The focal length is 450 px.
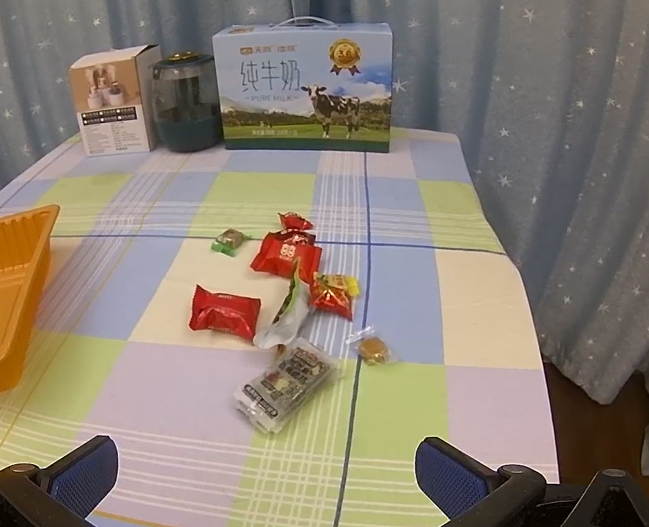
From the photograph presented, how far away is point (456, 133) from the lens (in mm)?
889

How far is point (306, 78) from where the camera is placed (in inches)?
26.68

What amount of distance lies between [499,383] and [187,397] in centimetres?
27.0

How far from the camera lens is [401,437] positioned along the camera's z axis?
33.0 cm

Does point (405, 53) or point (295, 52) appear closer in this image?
point (295, 52)

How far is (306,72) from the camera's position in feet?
2.206

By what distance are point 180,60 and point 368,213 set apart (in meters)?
0.410

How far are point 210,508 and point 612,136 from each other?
109.0cm

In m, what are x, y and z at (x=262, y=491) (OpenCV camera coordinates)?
(-0.041, 0.160, 0.290)

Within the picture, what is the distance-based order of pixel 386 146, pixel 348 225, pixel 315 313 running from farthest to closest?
1. pixel 386 146
2. pixel 348 225
3. pixel 315 313

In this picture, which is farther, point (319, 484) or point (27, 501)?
point (319, 484)

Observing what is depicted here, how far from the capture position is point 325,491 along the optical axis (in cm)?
29.3

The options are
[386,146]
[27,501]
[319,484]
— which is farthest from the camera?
[386,146]

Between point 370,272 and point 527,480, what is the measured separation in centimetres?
41.3

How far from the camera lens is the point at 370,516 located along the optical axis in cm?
27.7

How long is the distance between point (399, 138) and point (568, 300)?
2.500 feet

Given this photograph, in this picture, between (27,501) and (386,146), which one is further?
(386,146)

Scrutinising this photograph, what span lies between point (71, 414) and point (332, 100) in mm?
579

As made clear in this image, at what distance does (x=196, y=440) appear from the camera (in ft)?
1.058

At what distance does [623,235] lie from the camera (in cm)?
100.4

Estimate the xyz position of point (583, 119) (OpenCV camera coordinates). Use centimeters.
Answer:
(58.3, -33.9, 87.3)

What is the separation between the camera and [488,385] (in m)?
0.371

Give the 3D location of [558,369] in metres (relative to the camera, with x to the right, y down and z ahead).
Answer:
(0.770, 0.314, 1.316)
